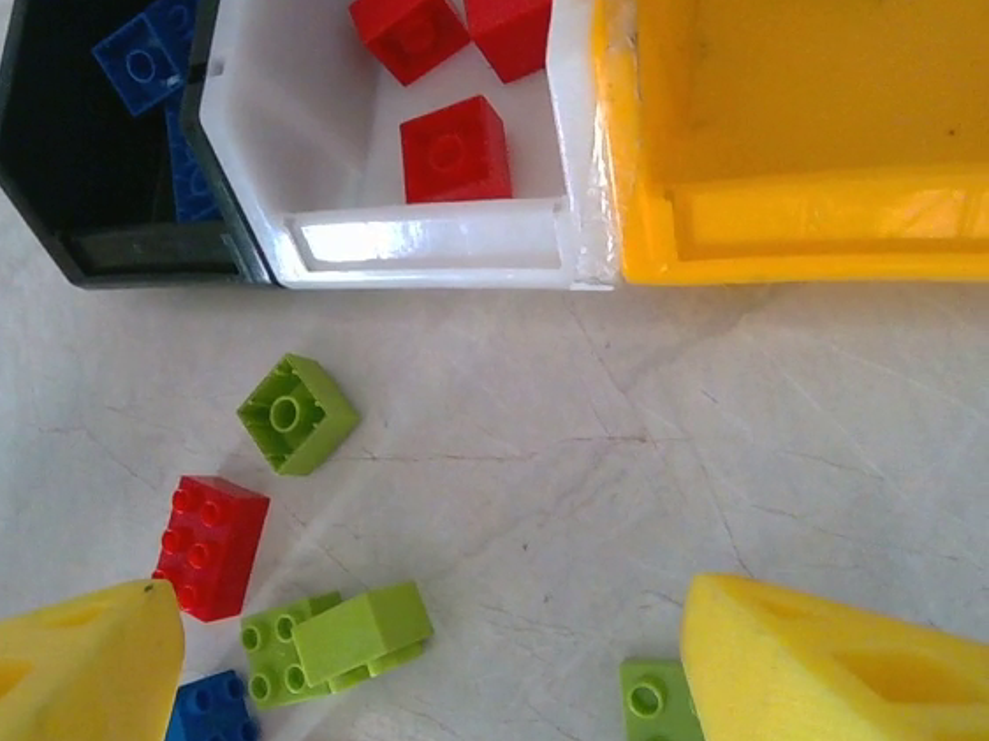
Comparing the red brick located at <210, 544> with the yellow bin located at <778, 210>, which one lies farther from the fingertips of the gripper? The red brick
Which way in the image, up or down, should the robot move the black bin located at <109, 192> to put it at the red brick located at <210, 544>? Down
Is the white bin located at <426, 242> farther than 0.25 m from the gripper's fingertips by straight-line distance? No
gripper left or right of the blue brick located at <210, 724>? Right
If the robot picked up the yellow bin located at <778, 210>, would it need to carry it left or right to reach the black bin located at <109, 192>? Left
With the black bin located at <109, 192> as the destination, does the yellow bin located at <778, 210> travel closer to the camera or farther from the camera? Farther
